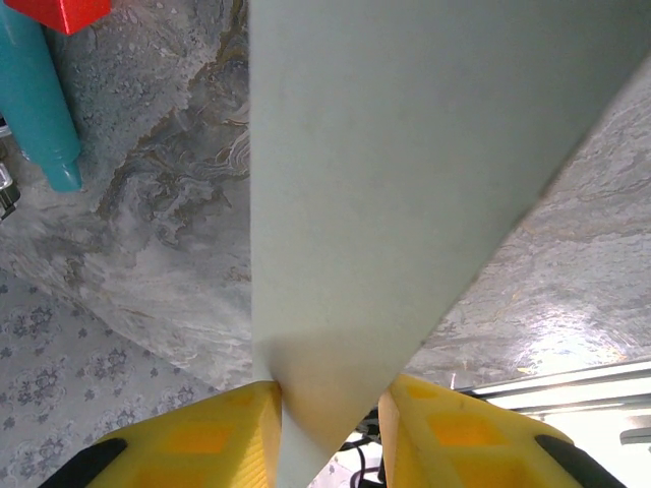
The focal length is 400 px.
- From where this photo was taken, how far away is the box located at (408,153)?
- Around 49 millimeters.
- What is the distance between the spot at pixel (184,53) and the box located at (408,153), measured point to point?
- Around 180 millimeters.
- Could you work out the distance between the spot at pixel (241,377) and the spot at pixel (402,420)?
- Around 493 millimeters.
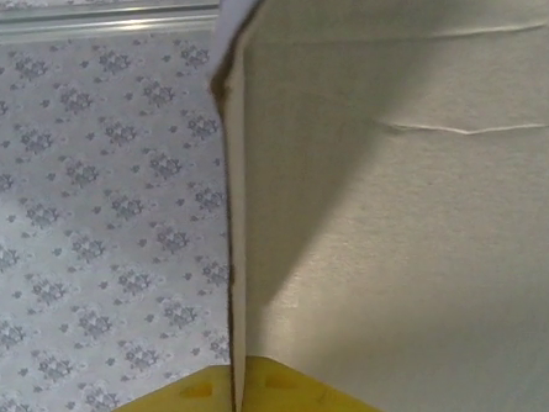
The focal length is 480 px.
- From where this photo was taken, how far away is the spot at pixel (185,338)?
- Around 732 millimeters.
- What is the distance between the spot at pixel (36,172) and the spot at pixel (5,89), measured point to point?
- Around 140 millimeters.
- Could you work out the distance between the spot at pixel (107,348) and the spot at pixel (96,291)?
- Around 88 millimeters.
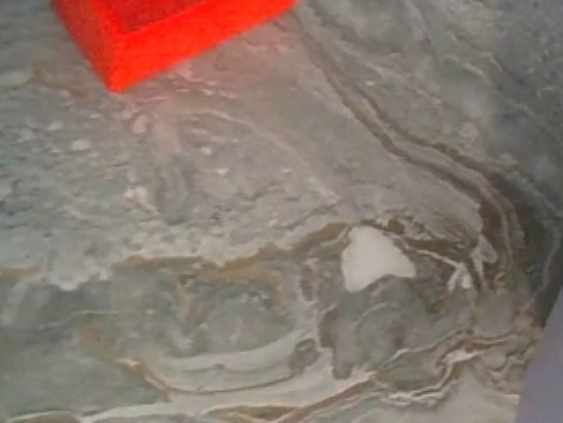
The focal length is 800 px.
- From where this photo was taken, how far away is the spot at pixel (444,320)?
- Around 224 millimeters.
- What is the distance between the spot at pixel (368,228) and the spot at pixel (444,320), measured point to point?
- Around 34 millimeters.
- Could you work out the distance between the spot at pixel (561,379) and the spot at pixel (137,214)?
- Around 112 millimeters.
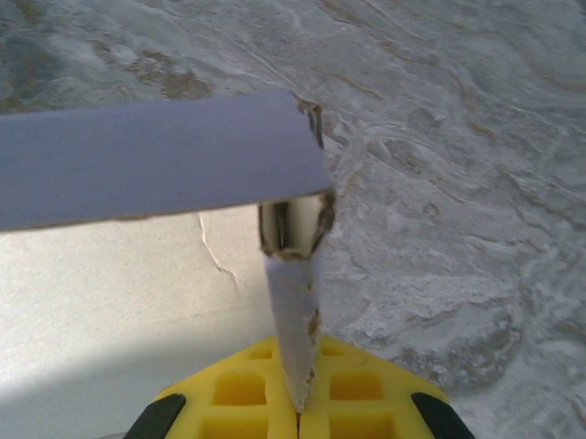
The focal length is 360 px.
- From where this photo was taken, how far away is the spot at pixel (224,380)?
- Around 71 millimeters.
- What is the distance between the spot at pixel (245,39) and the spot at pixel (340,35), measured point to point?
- Around 79 millimeters.
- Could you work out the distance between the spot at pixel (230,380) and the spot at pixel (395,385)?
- Around 32 millimeters.
